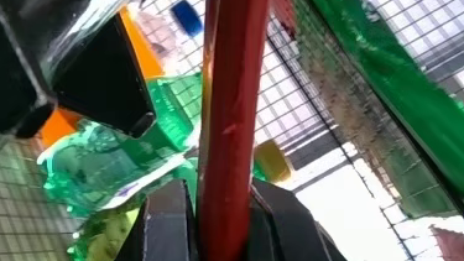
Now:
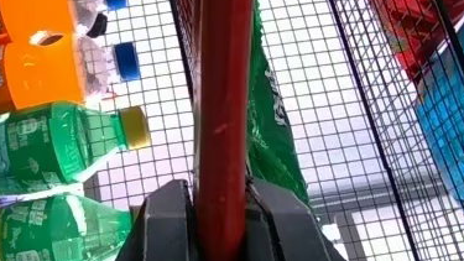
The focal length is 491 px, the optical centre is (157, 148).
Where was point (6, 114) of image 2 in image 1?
hidden
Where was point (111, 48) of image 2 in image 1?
[168, 12]
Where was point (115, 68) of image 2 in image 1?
[179, 28]
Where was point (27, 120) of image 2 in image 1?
hidden
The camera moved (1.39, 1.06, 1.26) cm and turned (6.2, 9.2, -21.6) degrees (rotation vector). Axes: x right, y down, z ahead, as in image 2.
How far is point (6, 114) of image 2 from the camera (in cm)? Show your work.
Match in image 1: hidden, so can't triangulate
Estimated depth: about 33.4 cm
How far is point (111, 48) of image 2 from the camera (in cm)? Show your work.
Match in image 1: (168, 12)
Lens distortion: small
Corrected for the turn = (168, 12) rotated by (-6.2, -9.2, 21.6) degrees = (130, 65)
Parallax in x = 130 - 111 = 19 px
Pixels from centre = 130 - 157 = -27 px
Depth = (focal length * move right - pixels from centre * move ahead) / parallax = (491 * 1.39 - (-27) * 1.26) / 19 = (682.49 - (-34.02)) / 19 = 716.51 / 19 = 37.7 cm
